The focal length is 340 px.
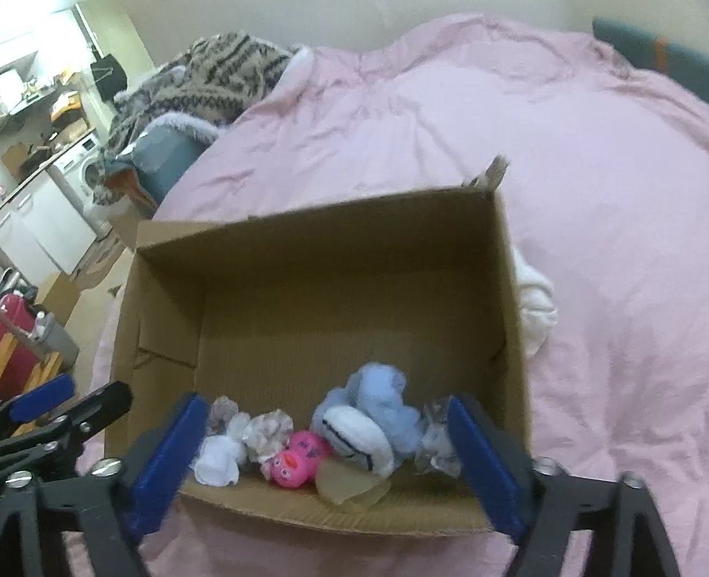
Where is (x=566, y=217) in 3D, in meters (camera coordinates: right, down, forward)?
(0.254, -0.087, 0.348)

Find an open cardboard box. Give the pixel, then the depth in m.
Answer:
(332, 276), 0.297 m

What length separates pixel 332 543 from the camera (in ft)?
0.630

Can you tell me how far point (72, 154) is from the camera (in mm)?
1936

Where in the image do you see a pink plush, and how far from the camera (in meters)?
(296, 460), 0.206 meters

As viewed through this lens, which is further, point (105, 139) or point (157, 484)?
point (105, 139)

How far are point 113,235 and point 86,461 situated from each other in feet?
8.505

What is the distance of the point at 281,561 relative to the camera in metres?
0.187

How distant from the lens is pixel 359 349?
27.2 cm

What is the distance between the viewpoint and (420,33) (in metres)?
1.092

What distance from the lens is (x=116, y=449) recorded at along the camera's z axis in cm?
19.5

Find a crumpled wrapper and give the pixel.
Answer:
[435, 440]

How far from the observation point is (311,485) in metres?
0.207

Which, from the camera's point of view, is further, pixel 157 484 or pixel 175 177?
pixel 175 177

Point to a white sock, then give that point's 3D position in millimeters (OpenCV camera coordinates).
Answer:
(218,457), at (-93, 116, 202)

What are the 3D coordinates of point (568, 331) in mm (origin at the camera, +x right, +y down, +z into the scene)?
(190, 35, 258)

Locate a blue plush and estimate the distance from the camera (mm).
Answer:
(376, 415), 193 mm

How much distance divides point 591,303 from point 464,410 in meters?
0.257

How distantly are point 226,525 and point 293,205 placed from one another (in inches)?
17.18

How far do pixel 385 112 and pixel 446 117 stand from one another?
0.704 ft

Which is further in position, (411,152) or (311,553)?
(411,152)

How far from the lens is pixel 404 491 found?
0.670ft

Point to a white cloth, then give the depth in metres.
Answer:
[535,306], 0.252 metres
